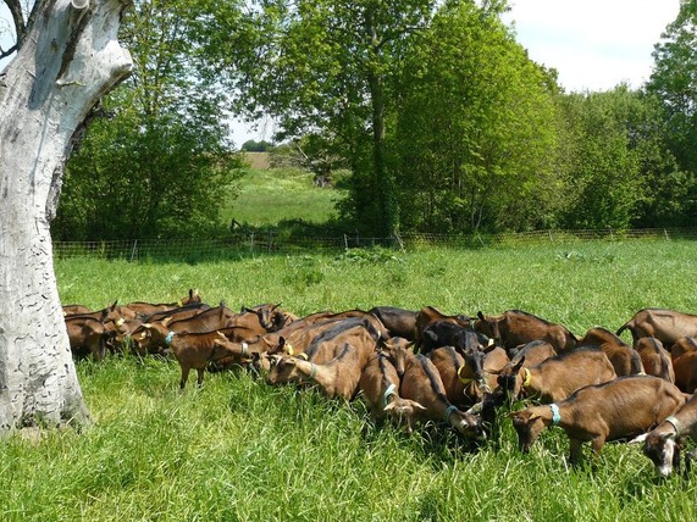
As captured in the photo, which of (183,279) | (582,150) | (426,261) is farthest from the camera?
(582,150)

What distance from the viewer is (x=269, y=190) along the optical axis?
48116 millimetres

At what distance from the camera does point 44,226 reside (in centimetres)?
595

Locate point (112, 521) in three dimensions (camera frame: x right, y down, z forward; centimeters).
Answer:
(-158, 175, 449)

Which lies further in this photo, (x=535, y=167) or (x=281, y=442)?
(x=535, y=167)

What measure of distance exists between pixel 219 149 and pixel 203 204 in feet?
7.37

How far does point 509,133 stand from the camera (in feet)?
97.4

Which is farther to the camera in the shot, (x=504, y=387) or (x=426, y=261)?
(x=426, y=261)

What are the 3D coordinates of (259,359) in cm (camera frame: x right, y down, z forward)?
(-101, 111, 757)

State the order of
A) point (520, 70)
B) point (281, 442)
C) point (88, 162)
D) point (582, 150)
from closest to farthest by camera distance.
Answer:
point (281, 442) < point (88, 162) < point (520, 70) < point (582, 150)

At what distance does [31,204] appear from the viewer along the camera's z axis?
19.0ft

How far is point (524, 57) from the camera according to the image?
32.3m

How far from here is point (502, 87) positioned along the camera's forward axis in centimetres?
2863

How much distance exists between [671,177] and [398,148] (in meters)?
19.0

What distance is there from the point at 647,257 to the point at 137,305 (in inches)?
669

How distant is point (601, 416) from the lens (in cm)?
545

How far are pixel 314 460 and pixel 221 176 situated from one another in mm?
22365

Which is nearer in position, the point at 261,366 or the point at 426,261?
the point at 261,366

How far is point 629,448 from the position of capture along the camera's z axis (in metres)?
5.47

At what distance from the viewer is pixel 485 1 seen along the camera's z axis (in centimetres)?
2981

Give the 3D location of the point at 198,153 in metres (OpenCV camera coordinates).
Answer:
(-5.82, -4.19, 25.91)

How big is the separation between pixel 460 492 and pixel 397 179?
26955 millimetres

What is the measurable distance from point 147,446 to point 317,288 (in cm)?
945
